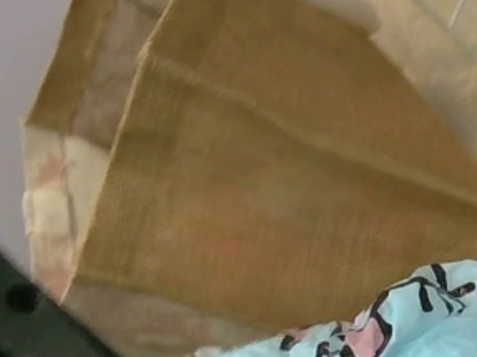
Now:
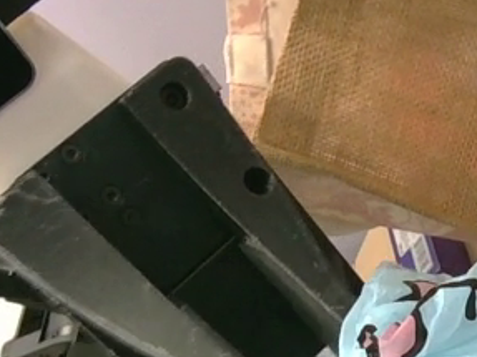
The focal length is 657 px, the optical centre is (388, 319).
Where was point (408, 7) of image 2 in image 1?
[213, 150]
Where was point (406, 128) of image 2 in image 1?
[219, 251]
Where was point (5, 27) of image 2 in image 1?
moved
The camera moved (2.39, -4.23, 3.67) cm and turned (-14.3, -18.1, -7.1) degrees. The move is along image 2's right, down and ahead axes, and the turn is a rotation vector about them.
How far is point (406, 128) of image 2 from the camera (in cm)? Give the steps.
In image 1: (219, 251)
Lens distortion: small
Without the rotation = (219, 251) rotated by (14.3, 18.1, 7.1) degrees = (448, 72)
Disparity in y = 72 - 128 = -56 px
Pixels from centre = 72 - 319 = -247 px
Depth = (focal length × move down - pixels from centre × move ahead) / disparity = (657 × (-4.23) - (-247) × 3.67) / (-56) = (-2779.11 - (-906.49)) / (-56) = -1872.62 / (-56) = 33.4 cm
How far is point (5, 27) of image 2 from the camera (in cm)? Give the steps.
In image 1: it moved, so can't triangulate
Depth by eye ≈ 17.3 cm
